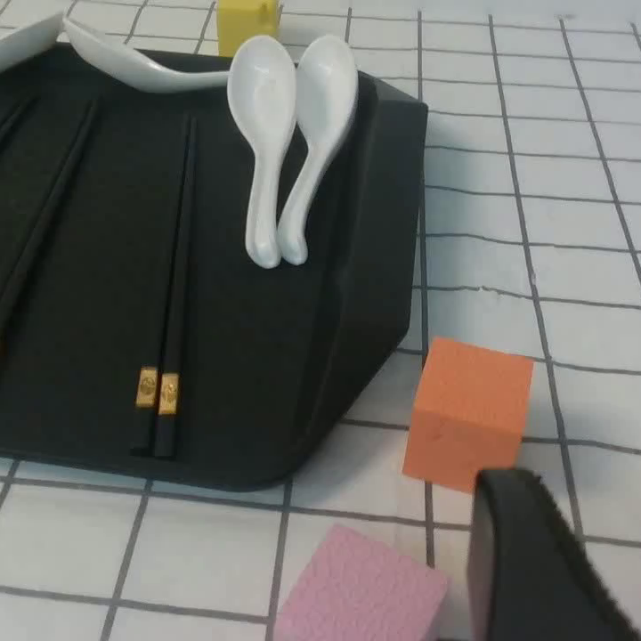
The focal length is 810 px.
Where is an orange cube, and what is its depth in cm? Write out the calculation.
Position in the image: (468, 409)
Edge pixels: (452, 489), (485, 348)
Apparent size = √((485 − 452)² + (489 − 348)²) = 145 px
True size ≈ 5.2 cm
Distance = focal length × true size ÷ apparent size = 810 × 5.2 ÷ 145 = 29.0 cm
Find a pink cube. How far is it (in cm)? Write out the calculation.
Position in the image: (361, 588)
Edge pixels: (295, 583), (448, 583)
Apparent size = 448 − 295 = 153 px
True size ≈ 4.4 cm
Distance = focal length × true size ÷ apparent size = 810 × 4.4 ÷ 153 = 23.3 cm
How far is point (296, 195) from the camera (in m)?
0.40
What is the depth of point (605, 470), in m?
0.30
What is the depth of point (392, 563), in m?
0.24
